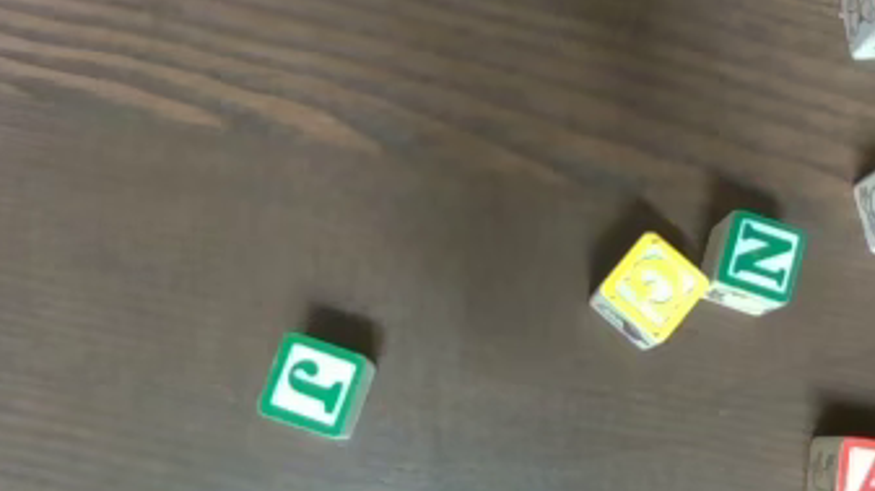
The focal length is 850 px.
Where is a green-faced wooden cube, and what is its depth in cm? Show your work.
Pixel: (751, 258)
Edge pixels: (738, 311), (765, 216)
Size in the image = √((765 - 738)² + (311 - 216)²) = 99 px
Physical size ≈ 3.7 cm
Depth = focal length × physical size / size in the image = 850 × 3.7 / 99 = 31.8 cm
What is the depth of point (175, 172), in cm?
32.5
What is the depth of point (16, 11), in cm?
32.6
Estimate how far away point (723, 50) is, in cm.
35.0
